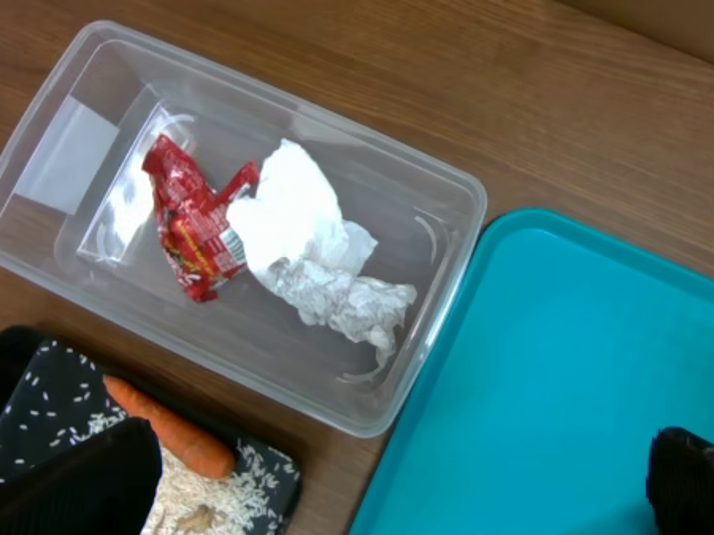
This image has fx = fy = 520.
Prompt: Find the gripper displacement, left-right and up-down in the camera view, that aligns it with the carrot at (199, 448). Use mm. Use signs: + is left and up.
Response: [161, -230]

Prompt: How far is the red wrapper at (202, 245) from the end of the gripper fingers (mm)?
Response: 356

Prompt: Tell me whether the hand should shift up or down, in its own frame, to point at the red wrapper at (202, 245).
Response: down

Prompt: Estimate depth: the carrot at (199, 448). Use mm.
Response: 398

